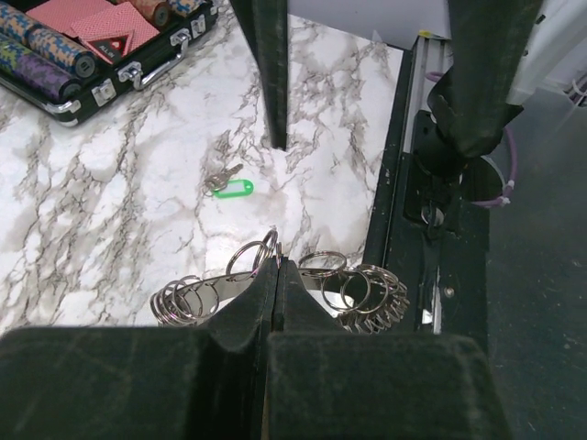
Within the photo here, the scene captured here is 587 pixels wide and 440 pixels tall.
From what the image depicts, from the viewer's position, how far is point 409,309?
0.396 metres

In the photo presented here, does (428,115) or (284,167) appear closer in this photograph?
(284,167)

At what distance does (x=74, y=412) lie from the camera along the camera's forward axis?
0.097ft

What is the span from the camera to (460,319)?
0.395 meters

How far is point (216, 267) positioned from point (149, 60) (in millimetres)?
300

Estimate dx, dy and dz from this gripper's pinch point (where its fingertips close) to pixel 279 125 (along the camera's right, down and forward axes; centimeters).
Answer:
(0.2, -4.6, -5.1)

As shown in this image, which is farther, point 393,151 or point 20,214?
point 393,151

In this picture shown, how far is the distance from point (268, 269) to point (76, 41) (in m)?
0.521

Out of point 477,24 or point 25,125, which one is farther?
point 25,125

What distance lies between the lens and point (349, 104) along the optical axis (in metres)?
0.535

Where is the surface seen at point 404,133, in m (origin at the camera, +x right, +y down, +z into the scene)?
(0.159, -0.133, 0.523)

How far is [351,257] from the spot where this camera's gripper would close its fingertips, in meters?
0.273

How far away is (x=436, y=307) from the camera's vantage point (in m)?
0.397

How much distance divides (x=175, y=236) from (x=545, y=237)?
0.467m

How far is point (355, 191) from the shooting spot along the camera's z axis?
45.9 centimetres

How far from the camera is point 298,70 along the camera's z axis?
55.4 cm

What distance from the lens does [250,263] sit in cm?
38.9

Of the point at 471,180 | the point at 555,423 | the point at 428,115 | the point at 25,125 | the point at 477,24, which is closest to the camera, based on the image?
the point at 477,24

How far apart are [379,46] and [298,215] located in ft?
1.256

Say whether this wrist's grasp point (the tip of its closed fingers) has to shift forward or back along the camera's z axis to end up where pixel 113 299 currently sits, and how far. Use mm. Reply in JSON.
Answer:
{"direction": "forward", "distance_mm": 198}

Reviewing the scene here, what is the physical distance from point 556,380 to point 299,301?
419 millimetres

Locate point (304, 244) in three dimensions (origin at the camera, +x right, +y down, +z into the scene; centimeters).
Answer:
(0.9, 2.3, 41.0)

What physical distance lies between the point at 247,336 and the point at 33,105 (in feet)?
1.687

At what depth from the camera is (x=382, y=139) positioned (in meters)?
0.511

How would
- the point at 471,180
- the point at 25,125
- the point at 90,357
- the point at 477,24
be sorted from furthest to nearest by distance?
1. the point at 471,180
2. the point at 25,125
3. the point at 477,24
4. the point at 90,357

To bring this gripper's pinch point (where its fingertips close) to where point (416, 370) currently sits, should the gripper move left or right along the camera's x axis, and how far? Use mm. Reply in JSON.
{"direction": "right", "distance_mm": 17}

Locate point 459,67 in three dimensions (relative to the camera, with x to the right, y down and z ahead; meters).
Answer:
(0.050, -0.048, 0.109)
